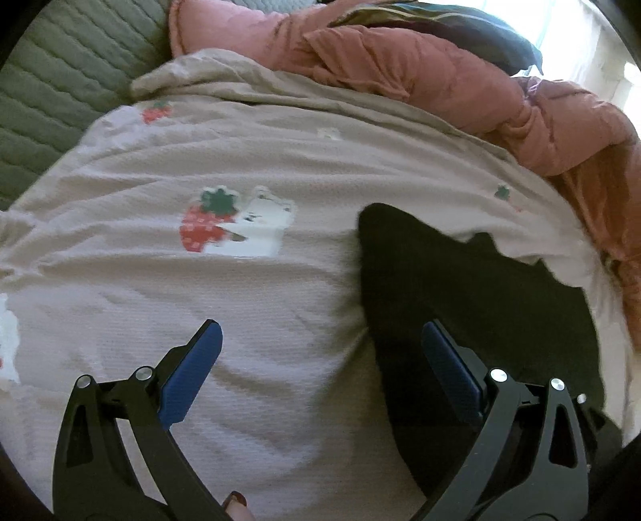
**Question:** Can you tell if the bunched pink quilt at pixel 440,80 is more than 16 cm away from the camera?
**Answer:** yes

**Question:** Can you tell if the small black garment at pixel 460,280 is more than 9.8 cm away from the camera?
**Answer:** yes

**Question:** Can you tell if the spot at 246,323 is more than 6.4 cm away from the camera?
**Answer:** yes

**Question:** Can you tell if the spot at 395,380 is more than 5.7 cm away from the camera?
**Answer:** yes

